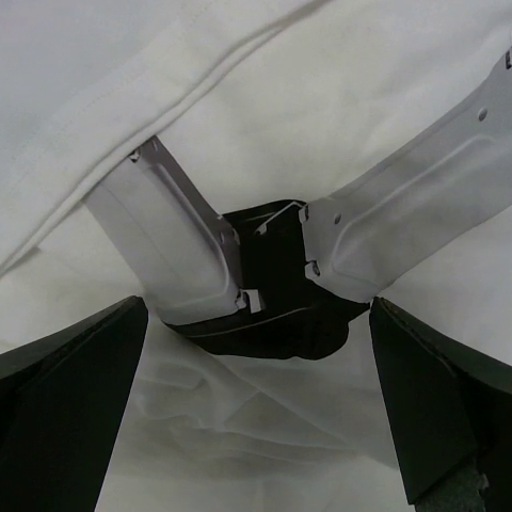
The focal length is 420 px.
Tell me the sideways offset of the large white t-shirt seen at (95, 85) relative to the end effector. -> 2.2 inches left.
Along the approach vector, what's the offset from the TCP to the large white t-shirt seen at (95, 85)? -> 2.2 inches.
